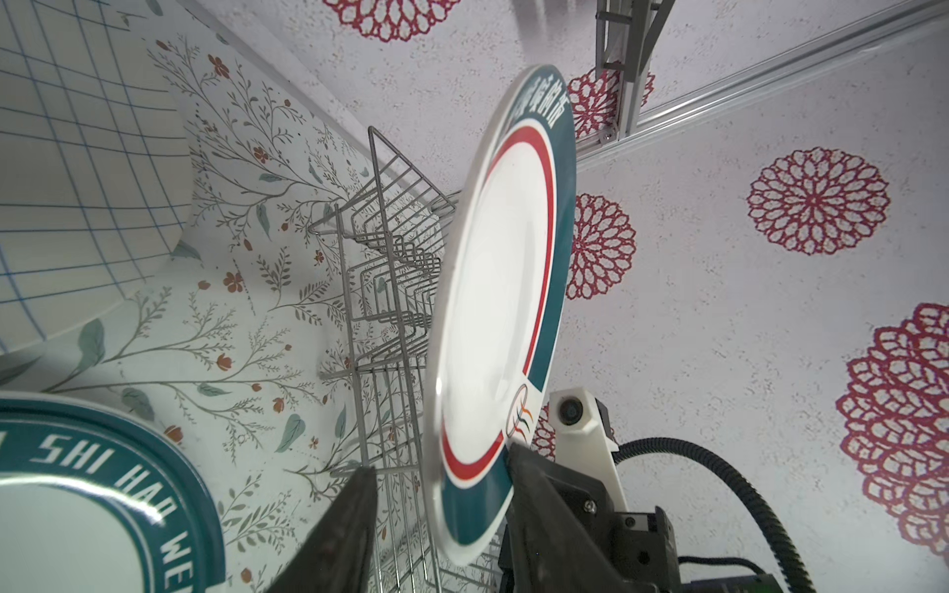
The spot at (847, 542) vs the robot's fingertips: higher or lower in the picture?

In the picture, the spot at (847, 542) appears lower than the robot's fingertips.

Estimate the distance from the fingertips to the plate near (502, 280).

I'd put it at 0.084 metres.

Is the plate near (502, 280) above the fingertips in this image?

Yes.

